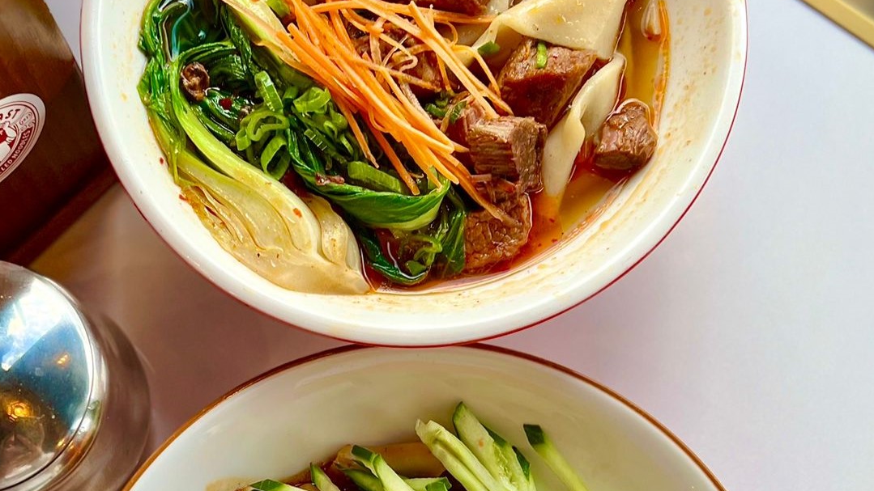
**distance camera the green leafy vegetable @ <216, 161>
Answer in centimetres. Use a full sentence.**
Seen from the camera, the green leafy vegetable @ <216, 161> lies at a depth of 43.6 cm.

